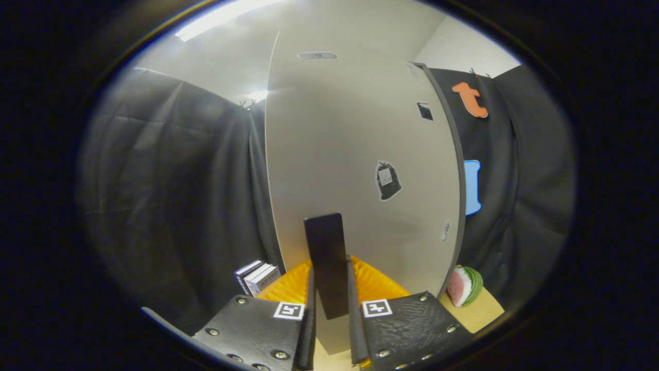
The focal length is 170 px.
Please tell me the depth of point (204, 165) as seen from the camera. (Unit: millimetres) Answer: 580
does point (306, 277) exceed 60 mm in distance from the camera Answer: yes
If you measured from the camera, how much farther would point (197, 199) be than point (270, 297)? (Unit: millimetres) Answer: 455
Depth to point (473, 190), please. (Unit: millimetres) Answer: 625
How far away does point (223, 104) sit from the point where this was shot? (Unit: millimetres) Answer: 672
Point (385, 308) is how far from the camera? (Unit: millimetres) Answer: 62
